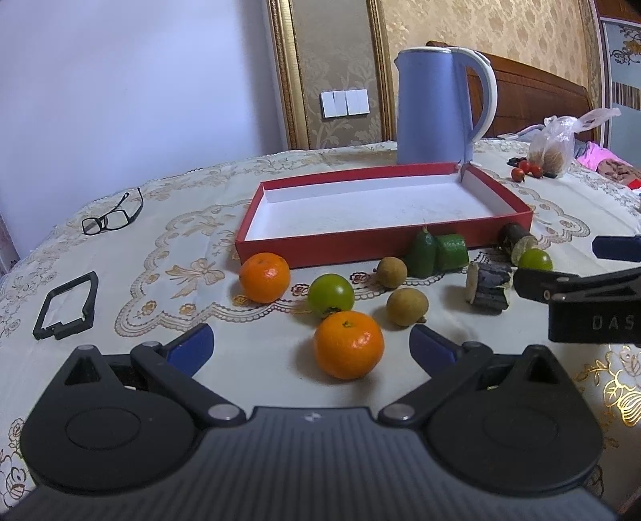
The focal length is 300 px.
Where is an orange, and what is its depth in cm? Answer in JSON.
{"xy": [348, 340], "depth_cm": 16.3}
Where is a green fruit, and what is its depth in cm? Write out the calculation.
Location: (330, 293)
Edges: (307, 300), (352, 287)
Span in the image = √((352 - 307)² + (300 - 287)²) = 47 px
Real span ≈ 3.4 cm
Depth = focal length × real span / span in the image = 300 × 3.4 / 47 = 21.7 cm
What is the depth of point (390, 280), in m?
0.235
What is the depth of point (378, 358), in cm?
16.7
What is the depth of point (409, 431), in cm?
5.4
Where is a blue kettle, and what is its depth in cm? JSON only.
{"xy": [435, 131], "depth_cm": 45.1}
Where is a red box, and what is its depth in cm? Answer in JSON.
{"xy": [328, 217], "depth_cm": 36.9}
